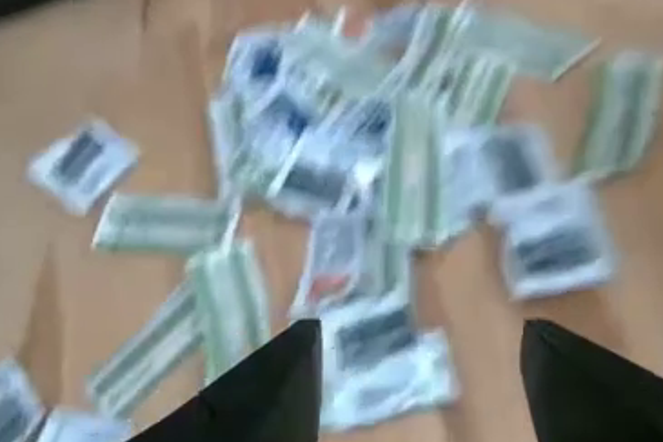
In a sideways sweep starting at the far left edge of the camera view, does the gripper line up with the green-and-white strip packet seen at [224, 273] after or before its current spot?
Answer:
before
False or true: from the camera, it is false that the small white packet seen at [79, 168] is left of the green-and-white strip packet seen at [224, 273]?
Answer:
false
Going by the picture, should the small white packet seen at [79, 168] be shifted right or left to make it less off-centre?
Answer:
right
